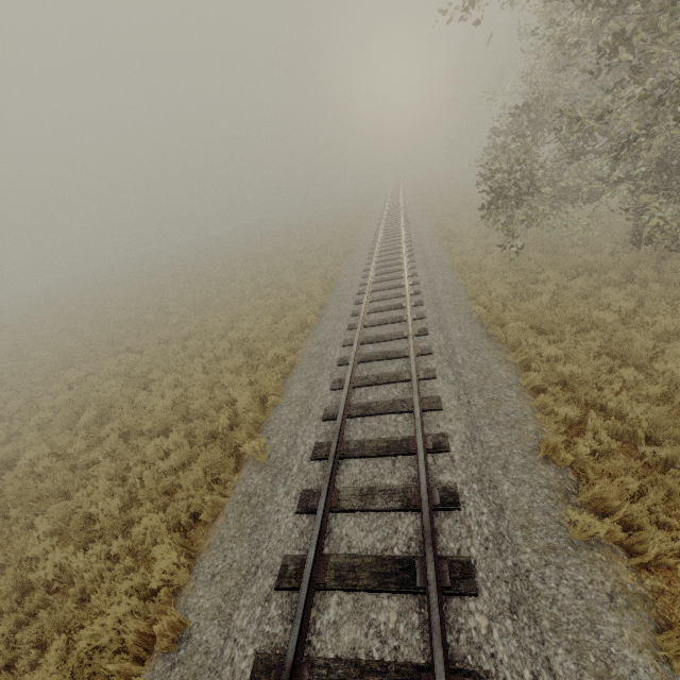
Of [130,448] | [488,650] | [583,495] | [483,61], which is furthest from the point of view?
[483,61]

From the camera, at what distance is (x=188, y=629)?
4.41 m

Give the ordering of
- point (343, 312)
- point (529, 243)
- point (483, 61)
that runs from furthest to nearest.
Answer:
point (483, 61) → point (529, 243) → point (343, 312)

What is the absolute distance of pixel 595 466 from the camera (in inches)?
192

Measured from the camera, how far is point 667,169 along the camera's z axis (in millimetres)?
9297

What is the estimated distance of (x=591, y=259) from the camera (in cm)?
1209

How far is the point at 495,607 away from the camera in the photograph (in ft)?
12.3

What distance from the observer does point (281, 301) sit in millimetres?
16406

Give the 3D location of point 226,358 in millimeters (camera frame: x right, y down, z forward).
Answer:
(-4298, 706, 12914)

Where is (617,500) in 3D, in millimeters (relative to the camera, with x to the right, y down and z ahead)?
(3703, 2145, 4531)

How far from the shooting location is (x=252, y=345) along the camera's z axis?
1227cm

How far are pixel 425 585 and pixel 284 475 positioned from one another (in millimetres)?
3120

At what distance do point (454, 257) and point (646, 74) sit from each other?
422 inches

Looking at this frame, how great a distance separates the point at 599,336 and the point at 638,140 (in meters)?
4.21

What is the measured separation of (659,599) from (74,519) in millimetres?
9114

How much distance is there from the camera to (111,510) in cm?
674

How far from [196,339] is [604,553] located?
554 inches

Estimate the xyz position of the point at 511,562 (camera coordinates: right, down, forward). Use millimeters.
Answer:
(2104, 2729, 4168)

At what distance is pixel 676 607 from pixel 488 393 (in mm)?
3783

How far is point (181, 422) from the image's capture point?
897cm

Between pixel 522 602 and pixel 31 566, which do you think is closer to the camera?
pixel 522 602

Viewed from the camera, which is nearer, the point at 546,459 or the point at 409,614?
the point at 409,614

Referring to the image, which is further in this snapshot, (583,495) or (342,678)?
(583,495)
